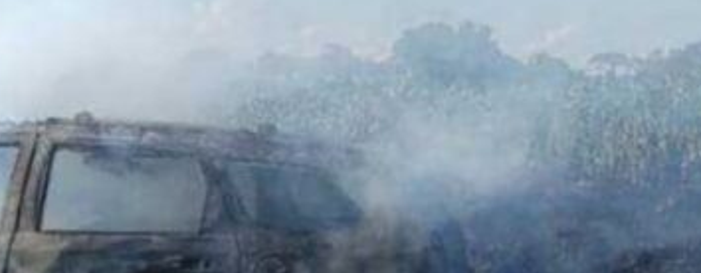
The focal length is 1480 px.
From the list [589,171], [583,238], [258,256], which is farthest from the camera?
[589,171]

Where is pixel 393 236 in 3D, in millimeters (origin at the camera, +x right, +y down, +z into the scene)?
(186, 443, 6614)

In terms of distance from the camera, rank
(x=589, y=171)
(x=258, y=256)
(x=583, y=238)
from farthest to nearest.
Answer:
(x=589, y=171) > (x=583, y=238) > (x=258, y=256)

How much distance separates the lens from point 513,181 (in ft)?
38.3

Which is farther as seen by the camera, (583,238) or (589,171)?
(589,171)

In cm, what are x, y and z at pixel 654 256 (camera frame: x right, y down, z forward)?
(203, 80, 1018)

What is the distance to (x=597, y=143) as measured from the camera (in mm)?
14191

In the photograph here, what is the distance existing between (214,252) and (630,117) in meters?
8.96

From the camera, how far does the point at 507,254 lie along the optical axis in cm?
994

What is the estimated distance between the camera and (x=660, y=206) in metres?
12.1

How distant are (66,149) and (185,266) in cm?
80

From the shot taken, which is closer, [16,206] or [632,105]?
[16,206]

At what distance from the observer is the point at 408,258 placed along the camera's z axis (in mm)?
6615

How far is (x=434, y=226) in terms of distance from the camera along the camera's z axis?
6.86m

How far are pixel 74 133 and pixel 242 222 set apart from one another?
0.93m

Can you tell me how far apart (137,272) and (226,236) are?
1.39 feet

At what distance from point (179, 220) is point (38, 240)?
0.64 metres

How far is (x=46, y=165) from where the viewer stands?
664cm

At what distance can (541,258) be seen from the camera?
995 centimetres

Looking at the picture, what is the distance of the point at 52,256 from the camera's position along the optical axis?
651 cm

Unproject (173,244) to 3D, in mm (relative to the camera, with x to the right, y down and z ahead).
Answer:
(-777, 475, 6468)

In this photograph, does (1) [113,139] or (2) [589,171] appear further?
(2) [589,171]

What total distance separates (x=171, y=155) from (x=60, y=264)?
693 millimetres
